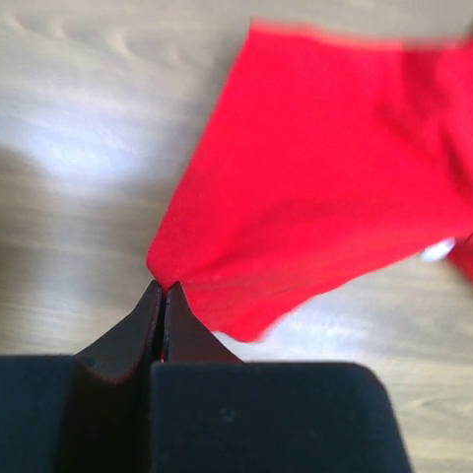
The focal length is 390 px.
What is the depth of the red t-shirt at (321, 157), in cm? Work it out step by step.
Actual span ≈ 17.2 cm
Opposite edges: (315, 32), (328, 291)
Span in the image = √((328 − 315)² + (291 − 32)²) = 259 px
Depth = focal length × actual span / span in the image = 390 × 17.2 / 259 = 25.9 cm
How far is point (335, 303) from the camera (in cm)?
27.4
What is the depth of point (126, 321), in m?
0.102
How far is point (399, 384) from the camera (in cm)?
29.0
